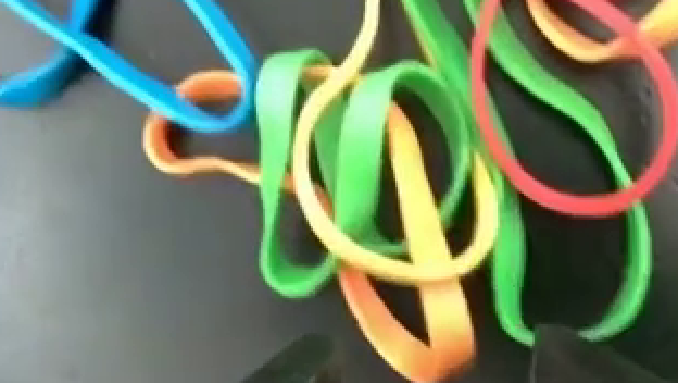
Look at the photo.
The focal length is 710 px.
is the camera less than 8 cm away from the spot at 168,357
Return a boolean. false
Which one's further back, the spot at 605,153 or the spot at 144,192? the spot at 144,192
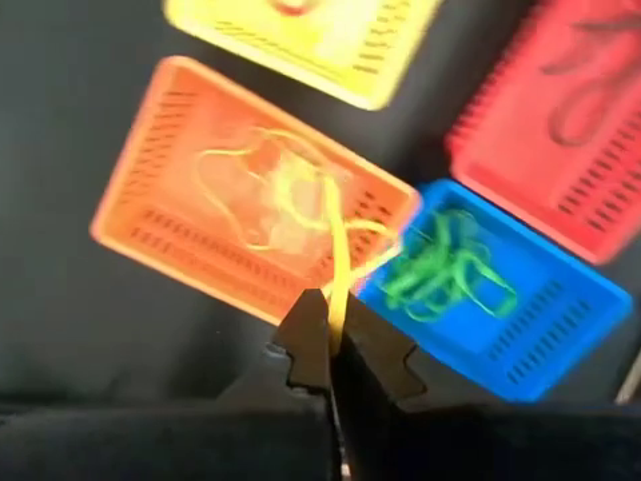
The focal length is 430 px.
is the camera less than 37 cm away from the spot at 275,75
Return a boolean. true
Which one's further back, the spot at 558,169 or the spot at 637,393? the spot at 637,393
